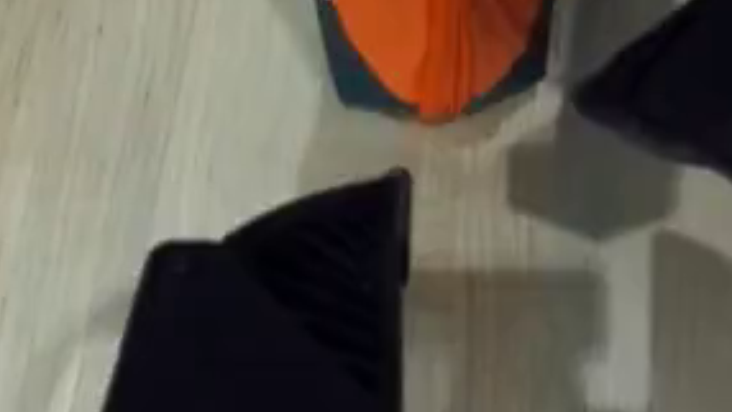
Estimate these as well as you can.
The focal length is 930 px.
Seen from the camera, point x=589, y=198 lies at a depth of 13 in.
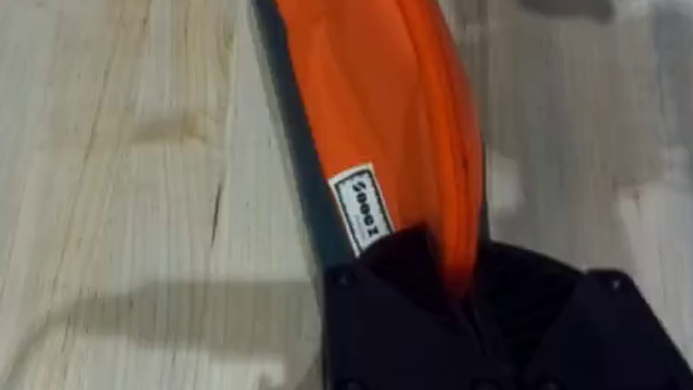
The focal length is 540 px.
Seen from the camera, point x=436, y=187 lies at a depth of 7 in.
